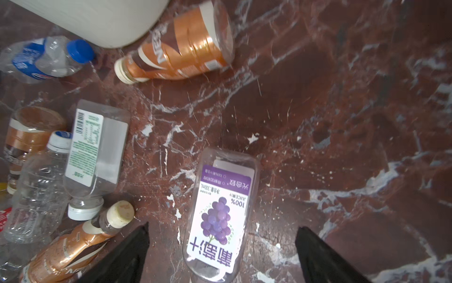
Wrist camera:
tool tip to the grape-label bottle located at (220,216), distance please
7.3 cm
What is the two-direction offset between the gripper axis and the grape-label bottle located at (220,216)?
right by 0.2 cm / down by 5.0 cm
